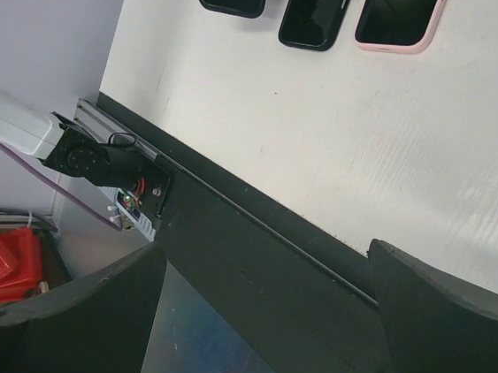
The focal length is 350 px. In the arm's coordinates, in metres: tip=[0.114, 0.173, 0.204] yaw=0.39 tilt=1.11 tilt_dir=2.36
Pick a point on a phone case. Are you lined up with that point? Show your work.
Phone case: pixel (421, 46)
Where the gripper would land if lowered vertically: (405, 241)
Gap right in the image ≈ 0.023 m
Gap up in the image ≈ 0.169 m
Image right, in the arm's axes = (cos(yaw), sin(yaw)) = (cos(0.39), sin(0.39)) = (0.925, 0.380)
Image up, in the arm's axes = (-sin(yaw), cos(yaw)) = (-0.380, 0.925)
Move = gap right * image right + gap up * image up = 0.023 * (0.925, 0.380) + 0.169 * (-0.380, 0.925) = (-0.043, 0.165) m
New position = tip + move = (0.114, 0.173) + (-0.043, 0.165) = (0.071, 0.338) m
Length of the move = sqrt((-0.043)^2 + 0.165^2) = 0.171 m
Lined up (within 0.02 m)? 0.171 >= 0.02, so no
